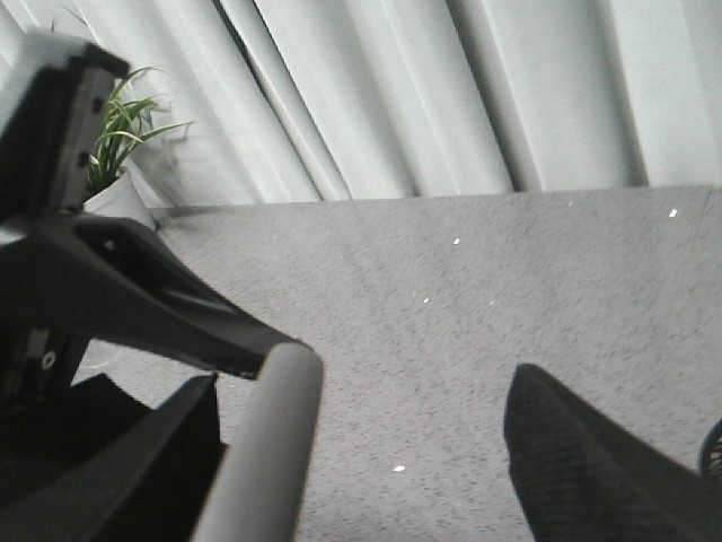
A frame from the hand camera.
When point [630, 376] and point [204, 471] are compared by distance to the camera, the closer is point [204, 471].
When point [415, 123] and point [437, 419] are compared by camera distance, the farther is point [415, 123].
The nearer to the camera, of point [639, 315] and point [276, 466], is point [276, 466].
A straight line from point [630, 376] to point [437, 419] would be 14.9cm long.
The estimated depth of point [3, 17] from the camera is 105.5cm.
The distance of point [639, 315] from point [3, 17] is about 120.3cm.
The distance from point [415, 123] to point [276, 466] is 67.3cm.
